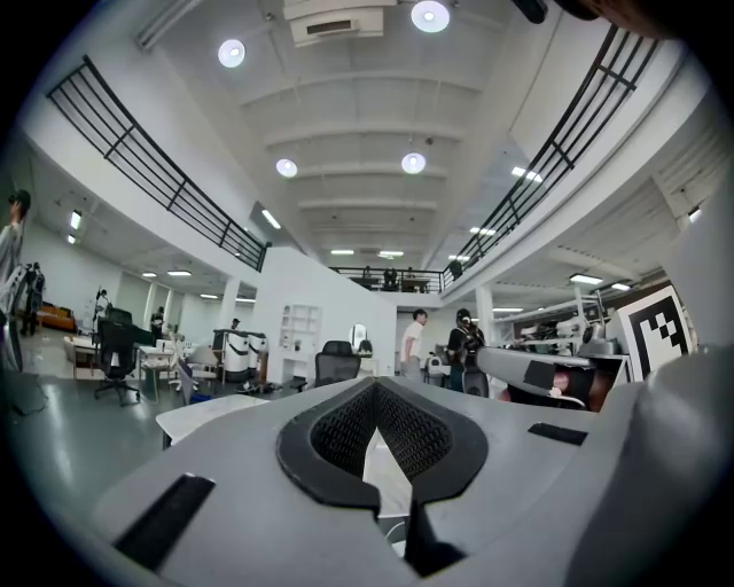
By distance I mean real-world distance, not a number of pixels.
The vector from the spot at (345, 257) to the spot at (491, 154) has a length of 24.2 feet.
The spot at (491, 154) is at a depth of 8.6 feet.
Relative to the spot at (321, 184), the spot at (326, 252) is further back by 12.4 feet.
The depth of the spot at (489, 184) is 13.3 feet.
